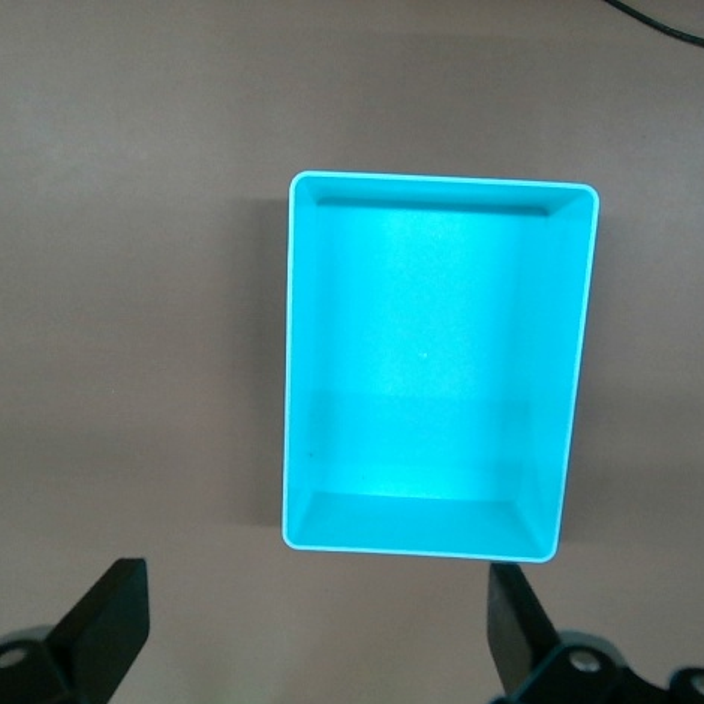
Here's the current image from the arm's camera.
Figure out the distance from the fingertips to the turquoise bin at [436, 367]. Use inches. 16.2 inches
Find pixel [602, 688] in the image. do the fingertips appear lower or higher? higher
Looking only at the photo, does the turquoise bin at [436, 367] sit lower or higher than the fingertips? higher
